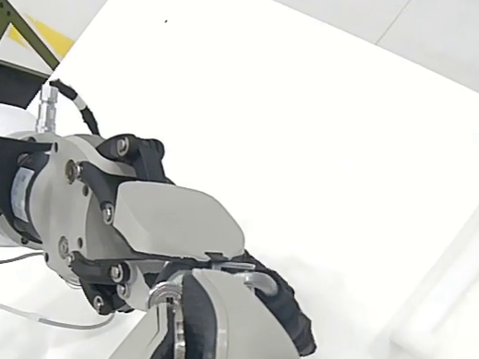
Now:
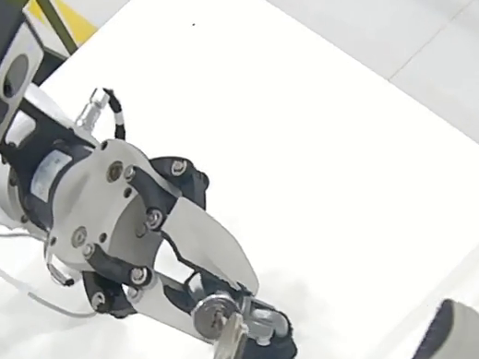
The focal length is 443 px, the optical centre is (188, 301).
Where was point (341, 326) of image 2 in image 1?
[358, 298]
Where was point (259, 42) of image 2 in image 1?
[234, 27]
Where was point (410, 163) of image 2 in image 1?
[404, 122]
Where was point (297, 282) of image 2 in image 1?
[306, 261]
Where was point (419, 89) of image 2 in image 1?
[410, 48]
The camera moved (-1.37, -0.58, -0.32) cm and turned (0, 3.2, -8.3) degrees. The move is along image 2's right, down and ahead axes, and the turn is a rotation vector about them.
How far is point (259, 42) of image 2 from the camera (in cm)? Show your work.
In image 1: (234, 27)
Lens distortion: too large to triangulate
Depth ~ 53.5 cm
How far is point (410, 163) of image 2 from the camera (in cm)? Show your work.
In image 1: (404, 122)
Lens distortion: too large to triangulate
Depth ~ 46.8 cm
